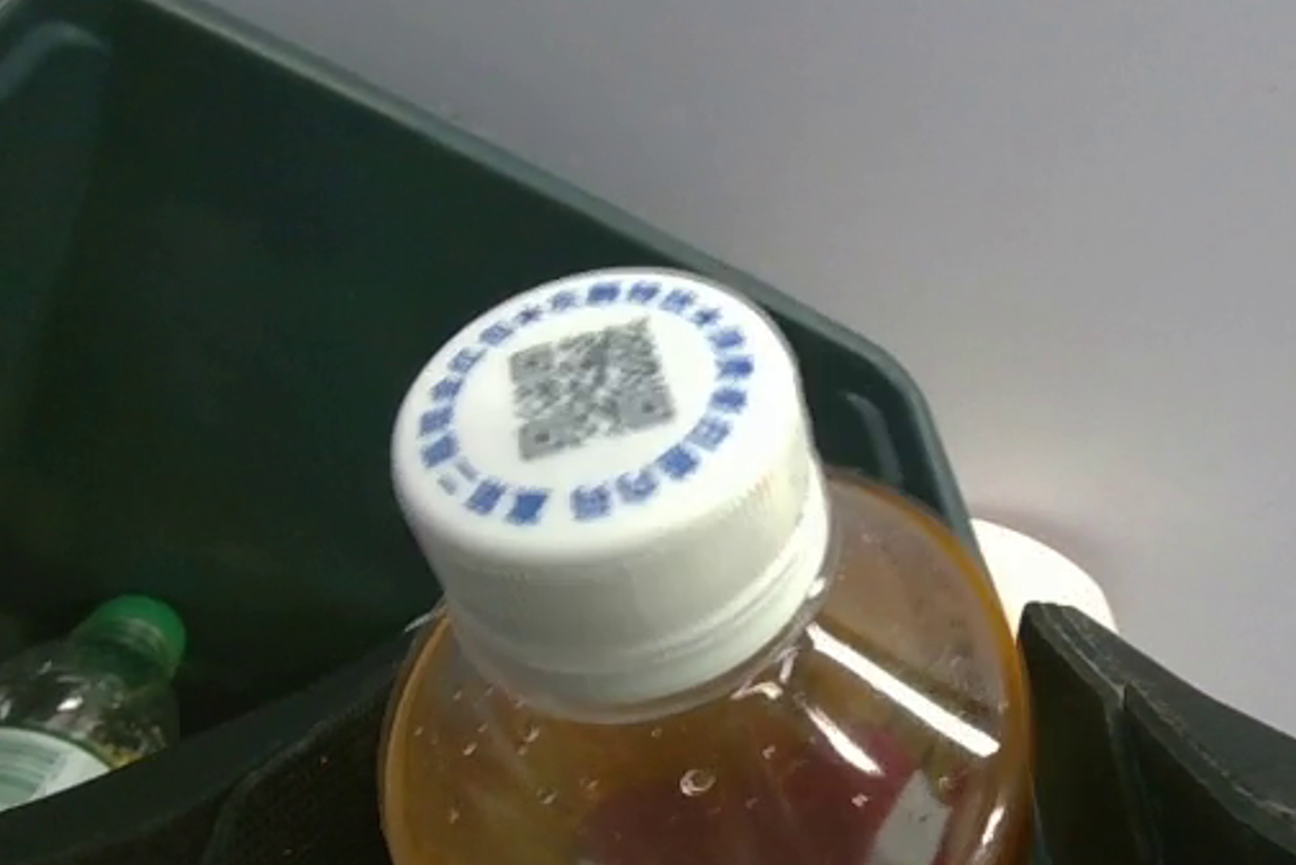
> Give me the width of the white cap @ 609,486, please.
31mm
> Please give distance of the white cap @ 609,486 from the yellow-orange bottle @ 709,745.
29mm
